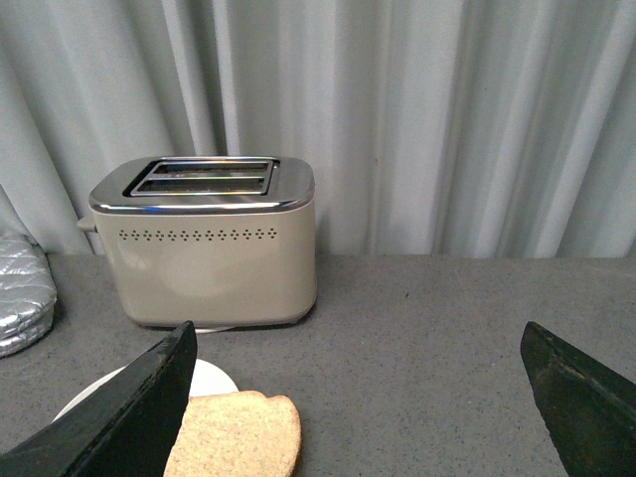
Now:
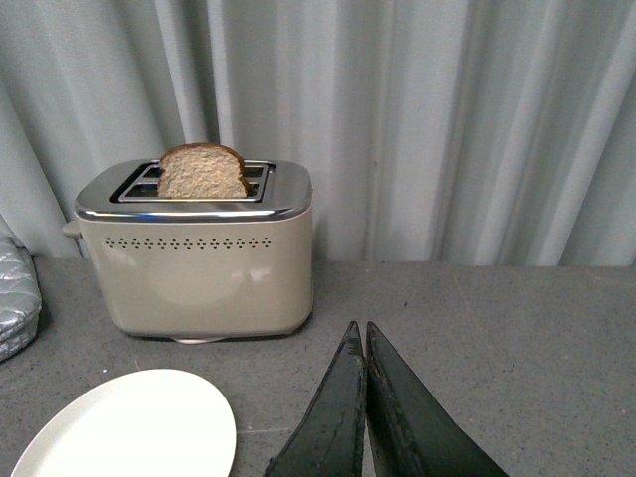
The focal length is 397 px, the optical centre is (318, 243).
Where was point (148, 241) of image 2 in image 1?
[159, 233]
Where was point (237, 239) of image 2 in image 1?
[243, 231]
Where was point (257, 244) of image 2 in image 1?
[263, 235]
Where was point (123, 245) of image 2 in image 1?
[136, 237]
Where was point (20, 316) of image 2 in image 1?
[37, 307]
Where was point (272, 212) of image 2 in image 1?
[277, 204]
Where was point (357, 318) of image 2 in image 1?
[359, 308]
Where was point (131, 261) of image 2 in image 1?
[143, 253]
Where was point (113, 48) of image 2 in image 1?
[124, 50]
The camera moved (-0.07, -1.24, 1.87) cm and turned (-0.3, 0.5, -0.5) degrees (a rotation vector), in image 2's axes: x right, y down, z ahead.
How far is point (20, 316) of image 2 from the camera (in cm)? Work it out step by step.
Match in image 1: (37, 307)
Lens distortion: small
Without the rotation = (37, 307) rotated by (0.3, -0.5, 0.5) degrees = (31, 303)
Parallax in y = 303 − 316 = -13 px
Pixels from centre = 303 − 243 = 60 px
Depth = (focal length × move down − pixels from centre × move ahead) ÷ parallax = (397 × (-1.24) − 60 × 1.87) ÷ (-13) = (-492.28 − 112.2) ÷ (-13) = -604.48 ÷ (-13) = 46.5 cm
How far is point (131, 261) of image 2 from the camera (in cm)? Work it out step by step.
Match in image 1: (143, 253)
Lens distortion: small
Without the rotation = (143, 253) rotated by (0.3, -0.5, 0.5) degrees = (139, 249)
Parallax in y = 249 − 261 = -12 px
Pixels from centre = 249 − 243 = 6 px
Depth = (focal length × move down − pixels from centre × move ahead) ÷ parallax = (397 × (-1.24) − 6 × 1.87) ÷ (-12) = (-492.28 − 11.22) ÷ (-12) = -503.5 ÷ (-12) = 42.0 cm
